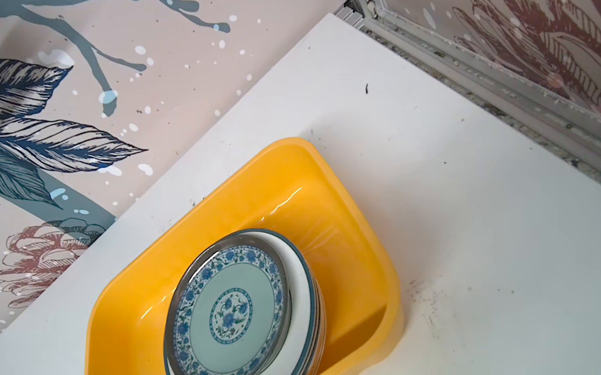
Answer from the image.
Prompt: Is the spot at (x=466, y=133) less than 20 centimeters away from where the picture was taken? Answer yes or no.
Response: no

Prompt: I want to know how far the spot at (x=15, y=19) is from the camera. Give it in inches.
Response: roughly 18.7 inches

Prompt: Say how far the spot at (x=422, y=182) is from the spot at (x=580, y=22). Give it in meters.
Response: roughly 0.160 meters

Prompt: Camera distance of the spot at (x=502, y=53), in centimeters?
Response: roughly 44.5 centimeters

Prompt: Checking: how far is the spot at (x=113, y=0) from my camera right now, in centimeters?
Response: roughly 51.2 centimeters

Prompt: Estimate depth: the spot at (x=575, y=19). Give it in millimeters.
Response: roughly 329 millimeters

